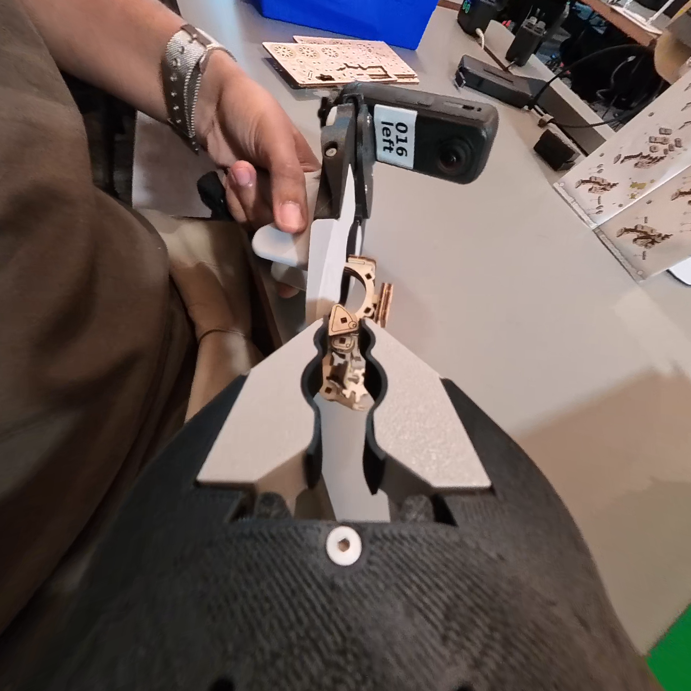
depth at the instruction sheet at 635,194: 0.353 meters.
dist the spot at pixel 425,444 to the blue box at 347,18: 0.650 meters.
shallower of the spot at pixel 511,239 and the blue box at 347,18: The spot at pixel 511,239.
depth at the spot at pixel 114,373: 0.165 meters.
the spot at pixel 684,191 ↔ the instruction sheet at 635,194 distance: 0.040 meters.
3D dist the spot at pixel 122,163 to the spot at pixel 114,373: 1.377 meters.
